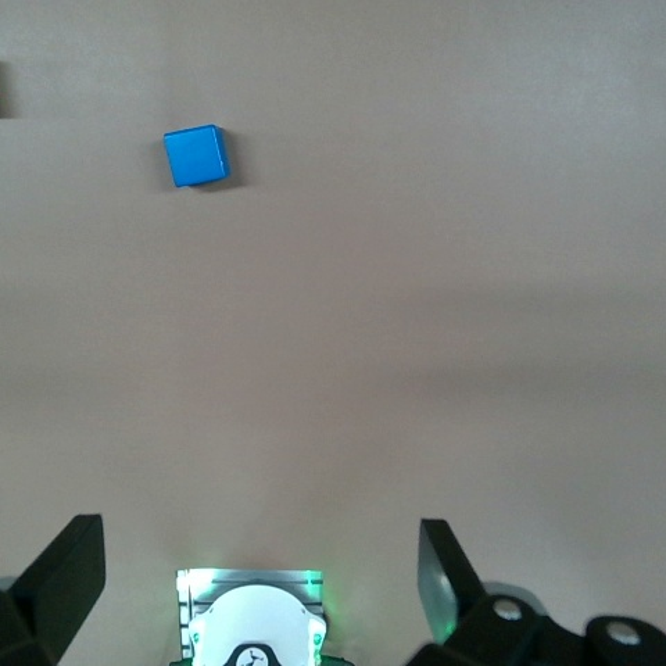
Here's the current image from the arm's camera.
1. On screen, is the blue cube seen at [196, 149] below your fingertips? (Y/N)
N.
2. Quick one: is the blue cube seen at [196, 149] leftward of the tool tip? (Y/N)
Y.
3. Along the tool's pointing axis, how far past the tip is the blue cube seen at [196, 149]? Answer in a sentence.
The remaining forward travel before the fingers are even with the blue cube seen at [196, 149] is 367 millimetres.
